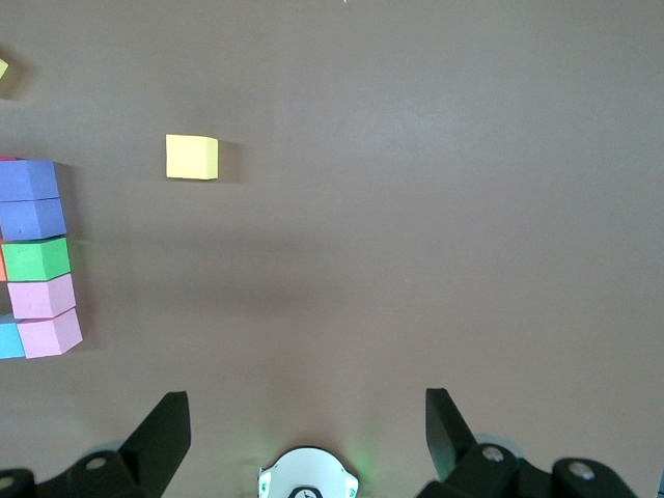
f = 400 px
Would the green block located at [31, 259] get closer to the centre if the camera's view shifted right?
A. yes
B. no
B
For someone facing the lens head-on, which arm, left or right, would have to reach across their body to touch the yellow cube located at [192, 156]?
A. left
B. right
A
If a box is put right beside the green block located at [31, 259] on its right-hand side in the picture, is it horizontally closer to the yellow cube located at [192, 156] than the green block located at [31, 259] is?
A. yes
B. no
A
